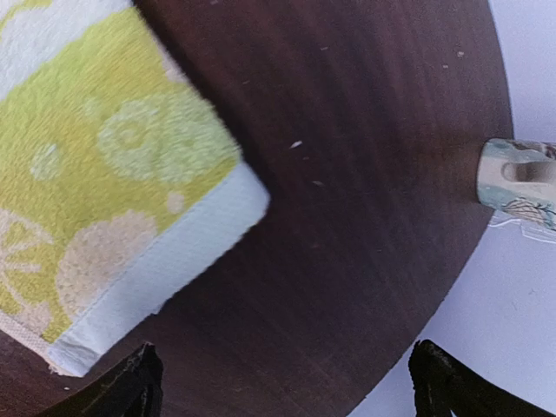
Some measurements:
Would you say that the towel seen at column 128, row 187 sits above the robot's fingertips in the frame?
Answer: yes
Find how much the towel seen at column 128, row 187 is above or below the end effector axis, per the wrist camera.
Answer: 58mm up
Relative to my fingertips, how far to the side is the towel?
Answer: 51mm left
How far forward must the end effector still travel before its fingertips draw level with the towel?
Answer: ~18mm
